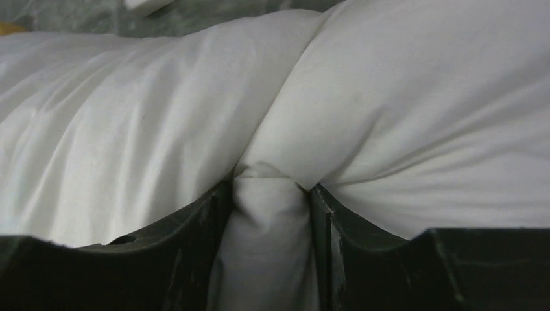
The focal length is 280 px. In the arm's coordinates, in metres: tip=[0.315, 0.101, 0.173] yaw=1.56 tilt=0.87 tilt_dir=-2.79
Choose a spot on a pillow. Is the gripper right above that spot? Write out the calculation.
Pillow: pixel (389, 116)
Where the gripper would land: (269, 189)
Error right in the picture: about 0.059 m
Error up in the picture: about 0.037 m
Picture right, in the arm's axes = (cos(yaw), sin(yaw)) = (cos(1.56), sin(1.56)) = (0.011, 1.000)
Picture up, in the arm's axes = (-sin(yaw), cos(yaw)) = (-1.000, 0.011)
Move = error right * picture right + error up * picture up = 0.059 * (0.011, 1.000) + 0.037 * (-1.000, 0.011) = (-0.036, 0.059) m
Target = tip + move = (0.315, 0.101) + (-0.036, 0.059) = (0.279, 0.160) m
Distance to move = sqrt((-0.036)^2 + 0.059^2) = 0.069 m
Lined up (within 0.02 m)? 0.069 >= 0.02, so no
